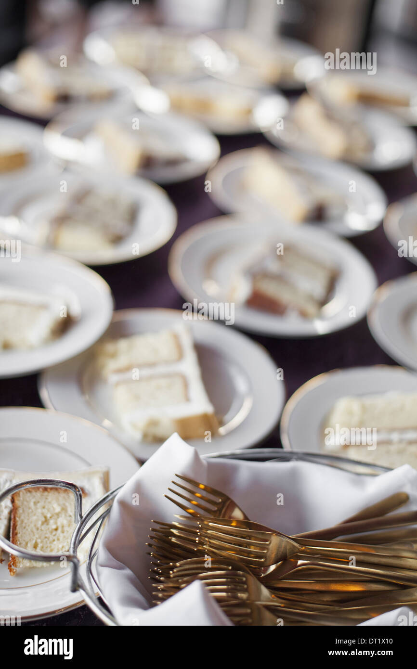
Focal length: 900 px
The white plate at (220,373) from the fork tine at (235,538), distance in centimetres?
=> 22.4 cm
Longest visible extent of the white plate at (220,373) in centimetres?
=> 18.0 cm
For my depth test, please say which of the slice of cake at (157,384) and the dessert fork at (214,501) is the farther object.
=> the slice of cake
